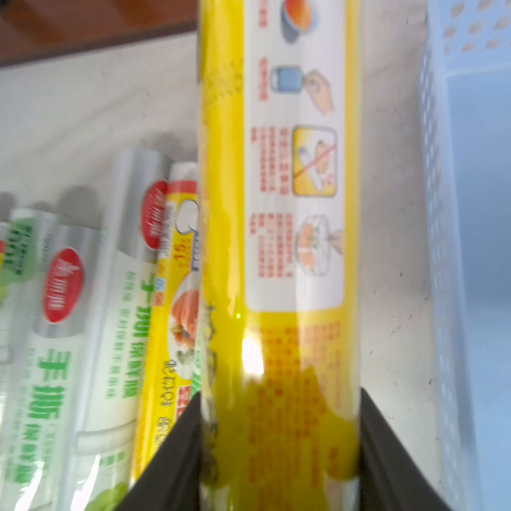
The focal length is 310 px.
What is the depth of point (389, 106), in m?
0.238
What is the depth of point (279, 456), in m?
0.067
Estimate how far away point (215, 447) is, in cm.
7.0
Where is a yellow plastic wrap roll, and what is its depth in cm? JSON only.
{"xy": [280, 17], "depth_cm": 6.4}
